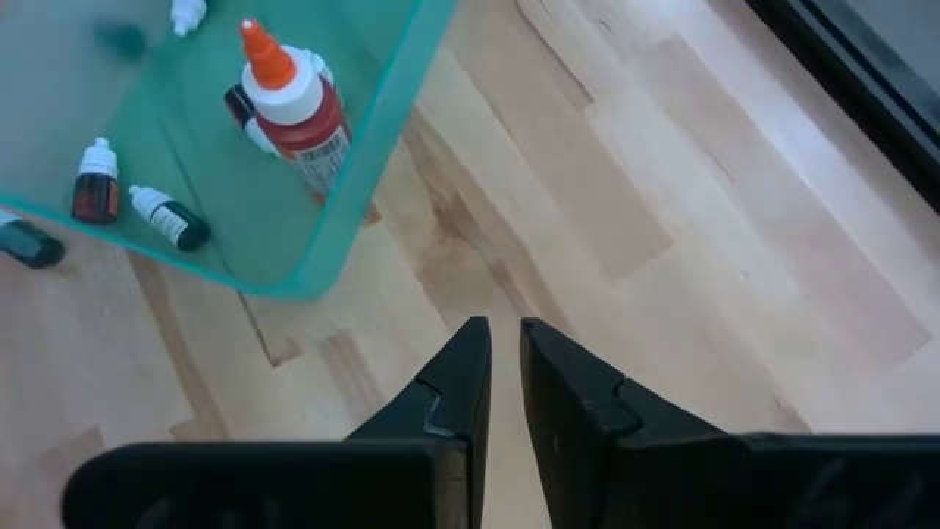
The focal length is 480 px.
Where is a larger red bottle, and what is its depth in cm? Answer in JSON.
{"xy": [301, 118], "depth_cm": 18.4}
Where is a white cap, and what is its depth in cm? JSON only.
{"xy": [99, 160], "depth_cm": 25.8}
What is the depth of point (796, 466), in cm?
3.6
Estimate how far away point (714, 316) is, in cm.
25.3
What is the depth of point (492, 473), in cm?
23.2
